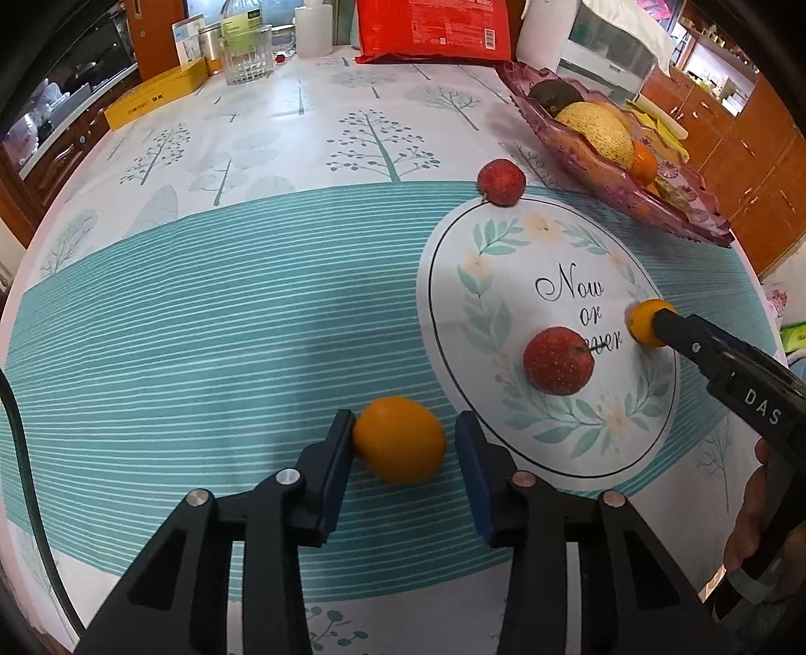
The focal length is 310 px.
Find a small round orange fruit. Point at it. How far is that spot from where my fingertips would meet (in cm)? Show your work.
Where the fingertips would meet: pixel (400, 422), depth ≈ 13.1 cm
Small round orange fruit: pixel (398, 437), depth ≈ 10.2 cm
Ahead = object depth - fingertip depth = 10.2 - 13.1 = -2.9 cm
Right of the fingertips ≈ -0.1 cm
Down from the fingertips ≈ -0.2 cm
Straight-line distance = √(ahead² + right² + down²) = √((-2.9)² + (-0.1)² + (-0.2)²) = 2.9 cm
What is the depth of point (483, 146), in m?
0.226
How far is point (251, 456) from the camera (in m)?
0.117
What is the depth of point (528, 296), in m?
0.164
